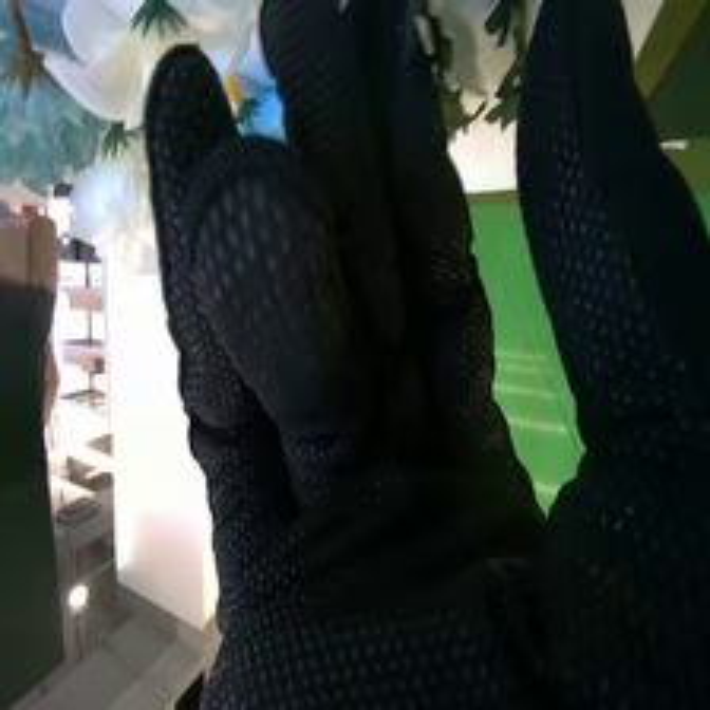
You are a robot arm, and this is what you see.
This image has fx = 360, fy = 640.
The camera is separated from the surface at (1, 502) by 58.0 centimetres.
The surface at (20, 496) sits 60.1 centimetres from the camera.
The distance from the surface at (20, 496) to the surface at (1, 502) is 2.3 centimetres.
